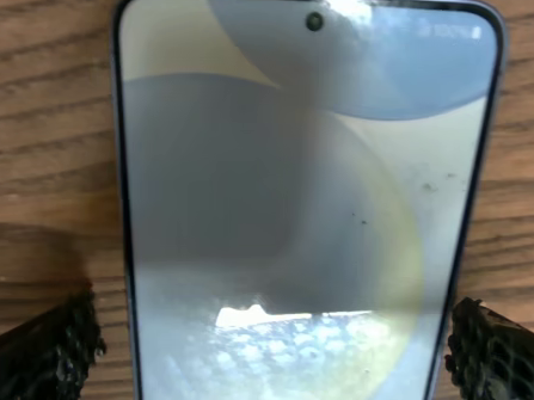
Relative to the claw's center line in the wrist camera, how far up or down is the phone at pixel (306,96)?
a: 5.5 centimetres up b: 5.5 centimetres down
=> a
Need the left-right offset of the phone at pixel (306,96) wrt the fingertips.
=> 0.7 centimetres right
